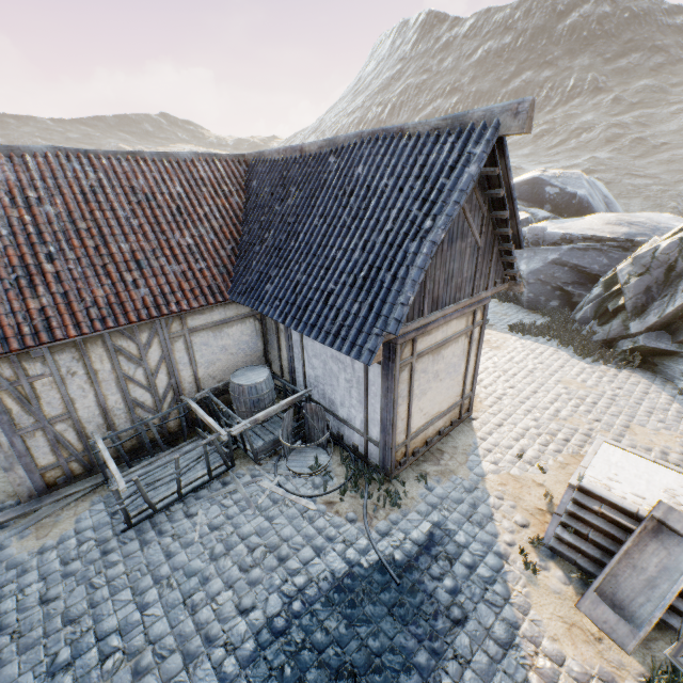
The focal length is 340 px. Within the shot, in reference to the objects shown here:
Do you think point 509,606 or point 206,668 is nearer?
point 206,668

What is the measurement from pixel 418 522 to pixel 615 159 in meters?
57.2

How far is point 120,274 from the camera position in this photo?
6.68m

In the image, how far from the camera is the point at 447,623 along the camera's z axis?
174 inches

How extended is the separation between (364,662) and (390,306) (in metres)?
4.37

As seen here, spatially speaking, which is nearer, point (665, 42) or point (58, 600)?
point (58, 600)

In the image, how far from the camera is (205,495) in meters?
6.36

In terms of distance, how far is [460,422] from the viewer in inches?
316

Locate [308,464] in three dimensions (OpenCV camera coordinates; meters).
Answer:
(-0.66, 2.52, 6.97)

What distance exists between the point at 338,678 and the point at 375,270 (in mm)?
5138

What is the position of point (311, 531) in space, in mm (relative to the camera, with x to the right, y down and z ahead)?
(-502, 3146, 5641)

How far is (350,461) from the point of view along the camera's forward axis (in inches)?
270

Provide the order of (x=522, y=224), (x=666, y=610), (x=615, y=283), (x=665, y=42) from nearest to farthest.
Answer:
(x=666, y=610) < (x=615, y=283) < (x=522, y=224) < (x=665, y=42)

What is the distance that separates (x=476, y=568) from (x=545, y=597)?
90 cm

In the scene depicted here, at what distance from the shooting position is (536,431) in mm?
7727

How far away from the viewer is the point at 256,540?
5527mm

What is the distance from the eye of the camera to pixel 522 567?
5035 millimetres

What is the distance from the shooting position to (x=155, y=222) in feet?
24.8

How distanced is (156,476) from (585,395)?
33.9 feet

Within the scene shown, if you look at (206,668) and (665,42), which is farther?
(665,42)

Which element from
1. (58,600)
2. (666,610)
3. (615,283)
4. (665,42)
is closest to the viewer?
(666,610)

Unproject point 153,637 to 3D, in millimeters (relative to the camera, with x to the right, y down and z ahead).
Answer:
(-2409, 3787, 4367)

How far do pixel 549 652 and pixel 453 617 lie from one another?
1.11 m
